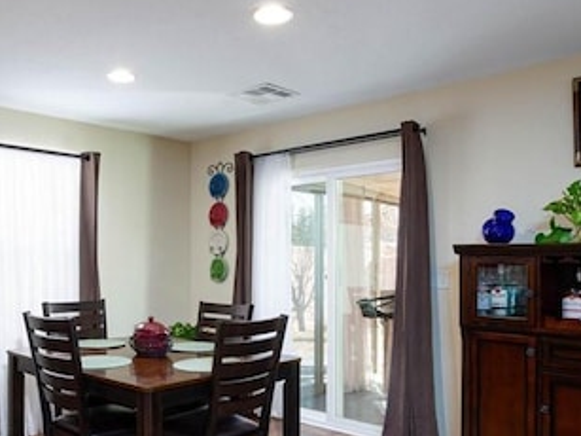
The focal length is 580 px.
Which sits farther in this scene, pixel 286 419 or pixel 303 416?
pixel 303 416

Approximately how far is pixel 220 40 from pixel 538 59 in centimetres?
182

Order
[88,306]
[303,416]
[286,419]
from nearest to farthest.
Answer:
1. [286,419]
2. [88,306]
3. [303,416]

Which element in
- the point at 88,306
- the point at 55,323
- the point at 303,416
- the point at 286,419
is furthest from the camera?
the point at 303,416

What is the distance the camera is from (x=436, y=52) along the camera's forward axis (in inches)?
132

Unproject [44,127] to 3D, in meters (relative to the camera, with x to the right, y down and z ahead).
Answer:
(-1.90, -0.69, 4.27)

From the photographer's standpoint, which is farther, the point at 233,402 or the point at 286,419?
the point at 286,419

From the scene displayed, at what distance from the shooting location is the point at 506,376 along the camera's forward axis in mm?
3253

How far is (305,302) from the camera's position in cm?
473

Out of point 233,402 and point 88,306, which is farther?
point 88,306

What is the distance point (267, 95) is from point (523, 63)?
154 cm

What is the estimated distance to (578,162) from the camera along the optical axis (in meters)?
3.48

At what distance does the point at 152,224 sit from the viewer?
5.02m

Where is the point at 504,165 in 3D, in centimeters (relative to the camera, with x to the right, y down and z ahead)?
(126, -30, 376)

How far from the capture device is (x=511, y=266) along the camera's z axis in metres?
3.34

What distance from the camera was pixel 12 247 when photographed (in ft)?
13.0

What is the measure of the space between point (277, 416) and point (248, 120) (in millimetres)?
2430

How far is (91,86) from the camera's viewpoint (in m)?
3.66

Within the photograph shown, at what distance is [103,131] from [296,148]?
160cm

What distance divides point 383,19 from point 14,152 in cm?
272

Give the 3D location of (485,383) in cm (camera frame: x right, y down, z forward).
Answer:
(106, 93, 331)

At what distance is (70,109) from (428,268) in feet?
9.08

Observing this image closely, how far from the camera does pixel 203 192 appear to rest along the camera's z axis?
5310 millimetres
